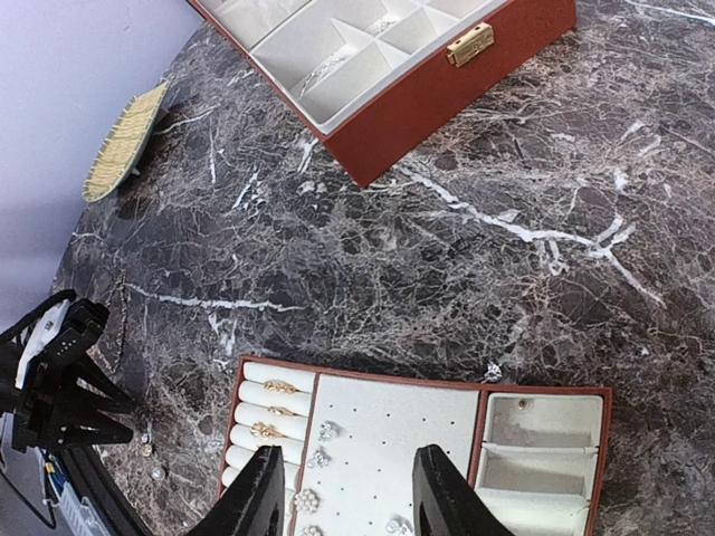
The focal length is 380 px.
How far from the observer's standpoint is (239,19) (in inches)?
11.77

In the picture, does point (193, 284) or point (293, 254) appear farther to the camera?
point (193, 284)

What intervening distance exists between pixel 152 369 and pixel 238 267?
13.1 centimetres

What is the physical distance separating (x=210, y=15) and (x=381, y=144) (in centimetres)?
21.4

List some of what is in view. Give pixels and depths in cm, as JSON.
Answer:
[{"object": "tray", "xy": [413, 436], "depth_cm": 17.1}]

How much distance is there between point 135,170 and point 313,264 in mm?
369

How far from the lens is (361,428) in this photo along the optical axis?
0.18 metres

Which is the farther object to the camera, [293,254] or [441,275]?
[293,254]

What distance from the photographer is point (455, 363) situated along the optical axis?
0.20 metres

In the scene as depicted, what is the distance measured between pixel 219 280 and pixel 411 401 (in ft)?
0.64

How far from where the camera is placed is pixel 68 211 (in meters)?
0.56

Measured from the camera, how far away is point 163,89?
0.47 m

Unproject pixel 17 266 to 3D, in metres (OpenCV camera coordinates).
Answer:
(-0.580, -0.004, 0.502)

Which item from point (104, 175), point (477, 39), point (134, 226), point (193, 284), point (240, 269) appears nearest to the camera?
point (477, 39)

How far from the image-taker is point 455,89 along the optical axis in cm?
23.4

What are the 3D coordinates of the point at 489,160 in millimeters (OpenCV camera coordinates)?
(92, -70, 228)

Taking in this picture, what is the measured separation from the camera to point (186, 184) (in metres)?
0.39

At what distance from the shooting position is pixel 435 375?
0.655 ft
